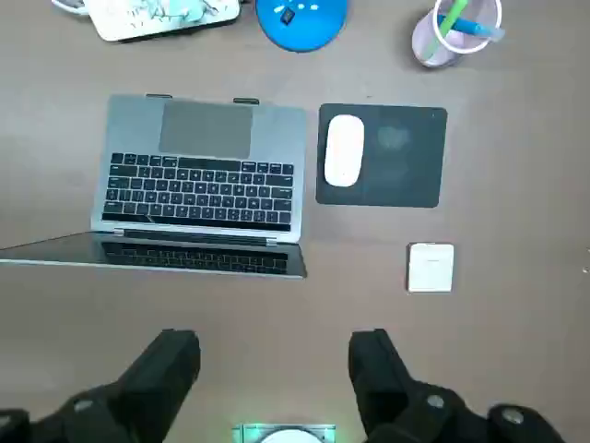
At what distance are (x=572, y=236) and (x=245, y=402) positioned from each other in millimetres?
658

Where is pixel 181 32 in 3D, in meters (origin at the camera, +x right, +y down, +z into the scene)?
(-0.182, -0.299, 0.550)

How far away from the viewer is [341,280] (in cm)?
62.8

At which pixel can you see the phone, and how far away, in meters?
[431, 269], 0.608 meters

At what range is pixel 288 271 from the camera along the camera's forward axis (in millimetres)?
327

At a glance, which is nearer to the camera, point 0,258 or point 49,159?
point 0,258

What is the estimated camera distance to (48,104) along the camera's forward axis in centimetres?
57.0

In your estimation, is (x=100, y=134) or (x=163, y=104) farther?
(x=100, y=134)

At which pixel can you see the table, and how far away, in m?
(516, 369), 0.659 m

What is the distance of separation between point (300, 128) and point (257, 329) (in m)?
0.36

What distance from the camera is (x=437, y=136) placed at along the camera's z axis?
0.58 m

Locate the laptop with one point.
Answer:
[204, 185]

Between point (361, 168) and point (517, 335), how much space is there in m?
0.42

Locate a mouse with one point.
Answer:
(344, 149)

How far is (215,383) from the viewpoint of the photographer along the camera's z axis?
0.67 m

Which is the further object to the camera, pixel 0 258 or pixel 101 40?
pixel 101 40

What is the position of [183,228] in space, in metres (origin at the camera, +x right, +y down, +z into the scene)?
(-0.166, 0.005, 0.518)

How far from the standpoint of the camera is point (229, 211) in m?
0.52

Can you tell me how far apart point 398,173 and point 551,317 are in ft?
1.28

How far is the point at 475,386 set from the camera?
0.67 m

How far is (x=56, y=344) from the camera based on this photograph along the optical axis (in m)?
0.65
